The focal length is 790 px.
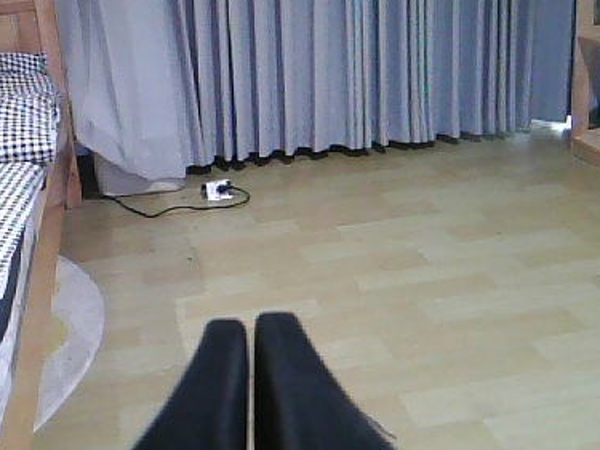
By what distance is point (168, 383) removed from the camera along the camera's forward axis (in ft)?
6.162

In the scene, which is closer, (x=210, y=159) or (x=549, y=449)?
(x=549, y=449)

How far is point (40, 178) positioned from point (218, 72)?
1403mm

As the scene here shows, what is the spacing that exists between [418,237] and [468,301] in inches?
13.61

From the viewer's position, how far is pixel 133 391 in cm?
185.1

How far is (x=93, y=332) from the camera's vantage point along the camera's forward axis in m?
2.081

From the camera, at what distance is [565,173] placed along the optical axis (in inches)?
110.13

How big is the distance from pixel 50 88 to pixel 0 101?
0.406 m

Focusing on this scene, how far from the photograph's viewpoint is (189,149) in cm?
321.2

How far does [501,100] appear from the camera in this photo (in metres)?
3.139

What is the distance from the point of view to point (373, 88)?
3.013 m

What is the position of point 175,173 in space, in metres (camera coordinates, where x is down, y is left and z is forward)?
(-0.198, 0.484, 3.058)

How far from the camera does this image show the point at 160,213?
2886 millimetres

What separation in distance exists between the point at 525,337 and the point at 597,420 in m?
0.303

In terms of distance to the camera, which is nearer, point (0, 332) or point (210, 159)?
point (0, 332)

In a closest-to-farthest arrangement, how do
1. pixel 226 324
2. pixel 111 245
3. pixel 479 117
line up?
pixel 226 324 → pixel 111 245 → pixel 479 117

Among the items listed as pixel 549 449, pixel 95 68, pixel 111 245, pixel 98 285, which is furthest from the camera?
pixel 95 68

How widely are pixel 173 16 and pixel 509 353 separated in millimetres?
1870

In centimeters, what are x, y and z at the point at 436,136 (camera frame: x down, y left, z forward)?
(-35.0, -53.9, 317.4)

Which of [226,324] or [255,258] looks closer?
[226,324]

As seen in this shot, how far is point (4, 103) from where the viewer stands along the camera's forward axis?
2.120 metres

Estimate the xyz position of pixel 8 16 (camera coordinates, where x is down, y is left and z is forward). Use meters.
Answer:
(-0.728, 1.019, 2.692)

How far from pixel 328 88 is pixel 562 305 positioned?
4.337 ft
